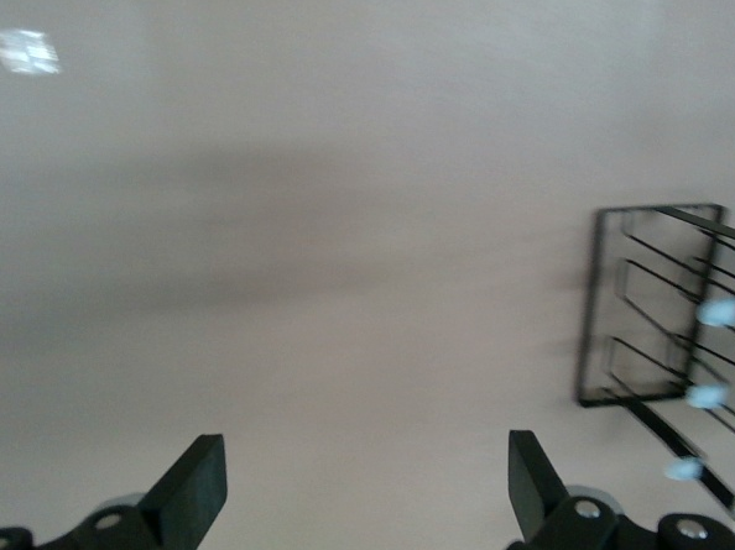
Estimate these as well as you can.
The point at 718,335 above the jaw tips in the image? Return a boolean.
true
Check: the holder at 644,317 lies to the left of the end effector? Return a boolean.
false
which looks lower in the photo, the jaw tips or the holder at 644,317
the jaw tips
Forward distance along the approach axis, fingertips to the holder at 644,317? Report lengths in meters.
0.347 meters
